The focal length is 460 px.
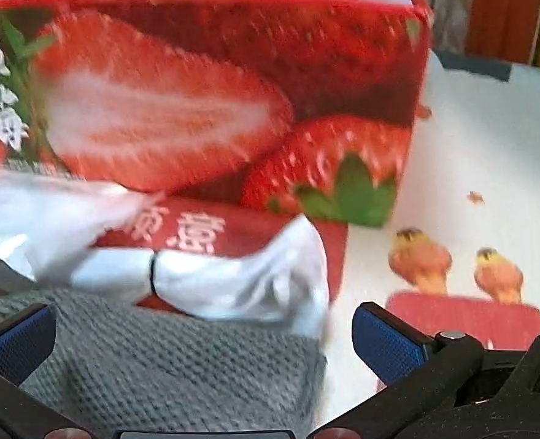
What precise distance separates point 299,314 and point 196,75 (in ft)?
0.403

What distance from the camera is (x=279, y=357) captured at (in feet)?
0.575

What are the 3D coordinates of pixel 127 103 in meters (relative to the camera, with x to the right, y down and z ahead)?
(-0.076, -0.063, 0.234)

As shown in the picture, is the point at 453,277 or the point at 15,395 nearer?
the point at 15,395

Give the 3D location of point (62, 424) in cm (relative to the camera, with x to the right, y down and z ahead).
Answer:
(-2.9, 3.0, 5.7)

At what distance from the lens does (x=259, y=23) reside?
0.191 m

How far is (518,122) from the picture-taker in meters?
0.362

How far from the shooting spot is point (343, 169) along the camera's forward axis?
23.8 cm

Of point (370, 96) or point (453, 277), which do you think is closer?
point (370, 96)

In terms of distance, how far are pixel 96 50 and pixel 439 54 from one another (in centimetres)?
40.6

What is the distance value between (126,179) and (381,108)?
6.28 inches

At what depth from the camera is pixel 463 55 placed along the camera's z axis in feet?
1.588

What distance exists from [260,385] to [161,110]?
5.85 inches

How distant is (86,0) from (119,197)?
0.403 feet

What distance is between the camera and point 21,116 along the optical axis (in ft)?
0.840

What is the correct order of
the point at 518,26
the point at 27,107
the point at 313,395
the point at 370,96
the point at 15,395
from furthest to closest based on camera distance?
the point at 518,26
the point at 27,107
the point at 370,96
the point at 313,395
the point at 15,395

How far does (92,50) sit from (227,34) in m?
0.076

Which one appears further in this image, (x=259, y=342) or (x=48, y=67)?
(x=48, y=67)

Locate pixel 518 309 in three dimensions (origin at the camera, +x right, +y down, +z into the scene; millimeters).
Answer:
(135, 49, 218)

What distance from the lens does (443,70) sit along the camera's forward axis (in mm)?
430

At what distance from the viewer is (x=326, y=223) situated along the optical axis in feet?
0.867

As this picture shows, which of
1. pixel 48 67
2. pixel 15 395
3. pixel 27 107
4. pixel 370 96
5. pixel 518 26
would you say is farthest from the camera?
pixel 518 26

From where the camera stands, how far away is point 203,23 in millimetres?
195
